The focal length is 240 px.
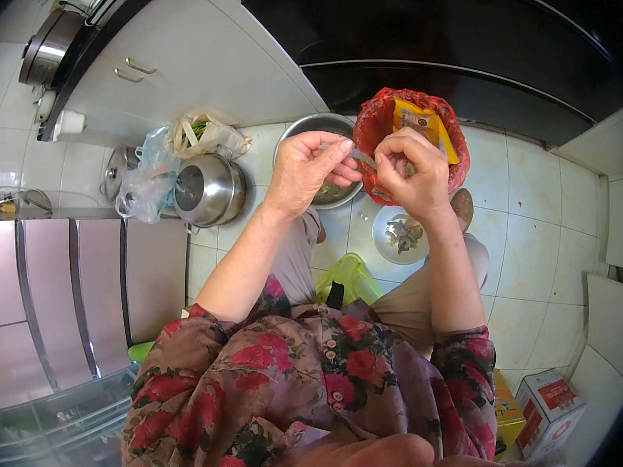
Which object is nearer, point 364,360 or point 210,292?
point 364,360

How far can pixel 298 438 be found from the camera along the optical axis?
0.515ft

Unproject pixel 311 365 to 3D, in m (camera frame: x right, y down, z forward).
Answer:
(0.002, 0.154, 0.252)

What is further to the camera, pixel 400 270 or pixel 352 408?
pixel 400 270

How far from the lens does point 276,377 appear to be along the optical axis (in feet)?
0.733

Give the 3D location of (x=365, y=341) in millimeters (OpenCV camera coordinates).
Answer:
(72, 138, 283)

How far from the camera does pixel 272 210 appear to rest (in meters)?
0.271

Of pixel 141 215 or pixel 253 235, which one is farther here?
pixel 141 215

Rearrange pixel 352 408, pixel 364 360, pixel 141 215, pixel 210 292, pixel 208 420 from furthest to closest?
pixel 141 215 > pixel 210 292 > pixel 364 360 > pixel 352 408 > pixel 208 420

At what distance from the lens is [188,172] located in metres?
0.776

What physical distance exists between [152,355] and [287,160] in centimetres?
29.9

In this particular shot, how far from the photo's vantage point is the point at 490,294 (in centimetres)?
65.9

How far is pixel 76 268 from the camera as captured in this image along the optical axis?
20.52 inches

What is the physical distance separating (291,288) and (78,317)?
0.851 m

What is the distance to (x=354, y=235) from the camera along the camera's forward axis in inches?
33.35

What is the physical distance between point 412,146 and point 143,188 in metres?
0.806

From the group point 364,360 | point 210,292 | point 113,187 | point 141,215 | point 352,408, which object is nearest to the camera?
point 352,408

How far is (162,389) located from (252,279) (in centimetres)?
18.8

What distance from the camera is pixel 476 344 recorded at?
24.8 centimetres

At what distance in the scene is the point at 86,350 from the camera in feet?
1.761

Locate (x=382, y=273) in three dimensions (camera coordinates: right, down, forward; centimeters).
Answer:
(24.7, 13.6, 80.4)

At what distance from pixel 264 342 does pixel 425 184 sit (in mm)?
255

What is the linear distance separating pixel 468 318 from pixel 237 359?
308 mm
